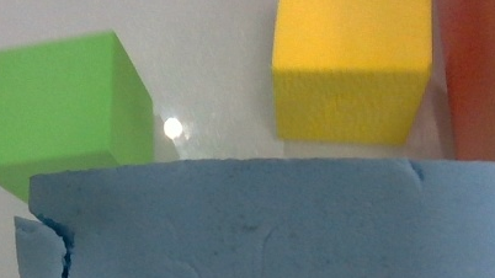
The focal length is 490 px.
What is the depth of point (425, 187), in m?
0.062
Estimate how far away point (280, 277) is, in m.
0.062
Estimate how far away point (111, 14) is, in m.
0.307
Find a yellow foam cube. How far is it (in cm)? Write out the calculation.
Pixel: (352, 25)
Opposite edges: (275, 44), (431, 44)
Span in the image = 431 - 275 = 156 px
Real span ~ 5.8 cm
Depth = focal length * real span / span in the image = 490 * 5.8 / 156 = 18.2 cm
